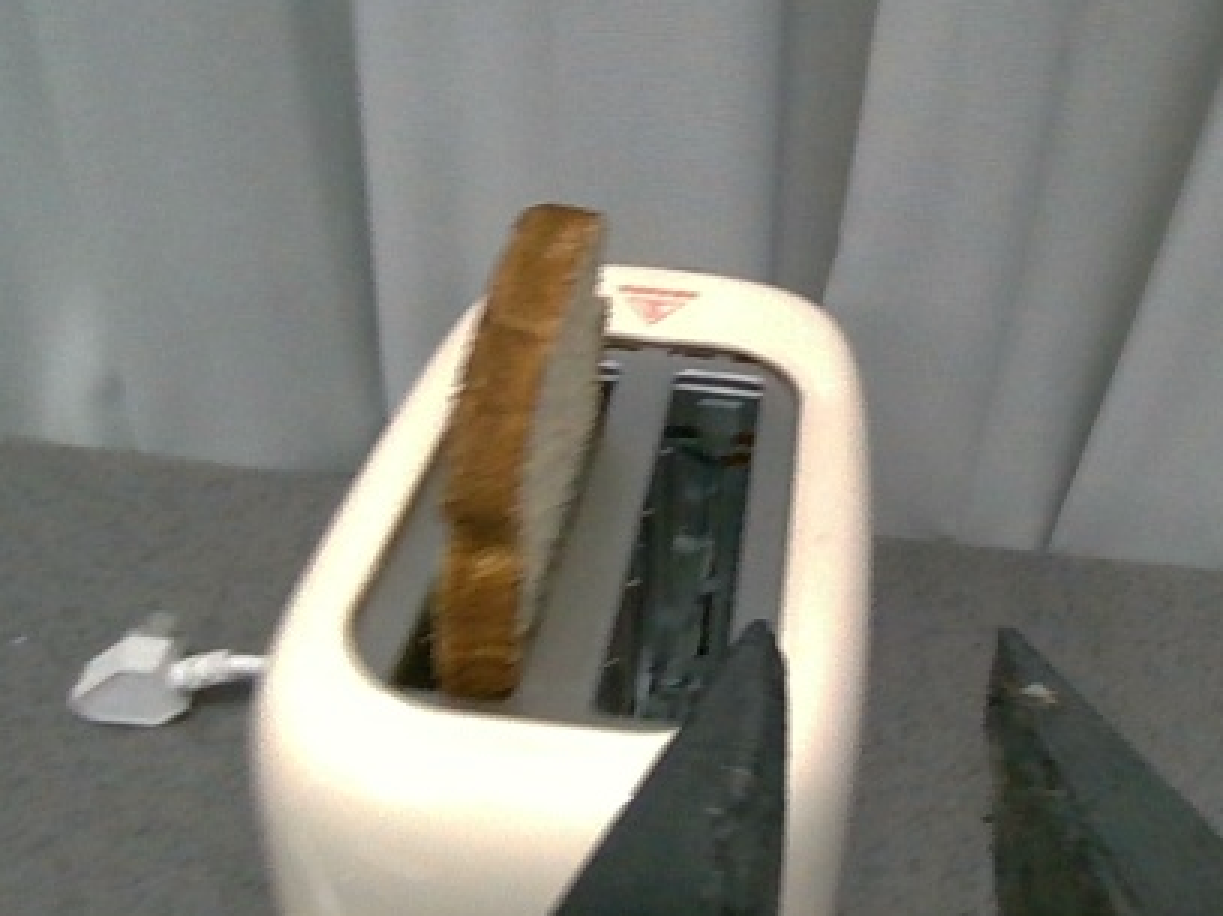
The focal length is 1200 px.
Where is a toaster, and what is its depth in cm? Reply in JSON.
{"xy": [434, 824], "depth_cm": 21.9}
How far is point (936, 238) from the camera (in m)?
0.460
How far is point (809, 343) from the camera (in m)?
0.347
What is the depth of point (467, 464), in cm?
21.6
